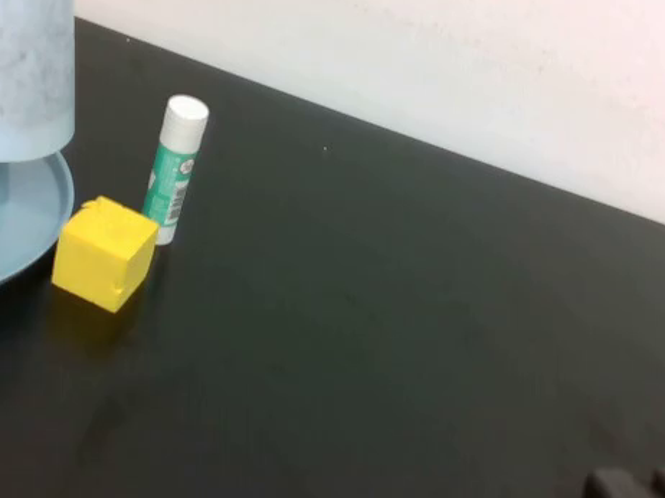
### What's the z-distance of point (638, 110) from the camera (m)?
0.582 m or so.

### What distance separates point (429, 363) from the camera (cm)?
Approximately 43.1 cm.

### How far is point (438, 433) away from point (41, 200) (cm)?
Looks like 21.6 cm.

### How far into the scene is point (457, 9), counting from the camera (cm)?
Point (457, 9) sits about 55.0 cm away.

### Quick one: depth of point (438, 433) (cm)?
The depth is 39.8 cm.

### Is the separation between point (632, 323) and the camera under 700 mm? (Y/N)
Y.

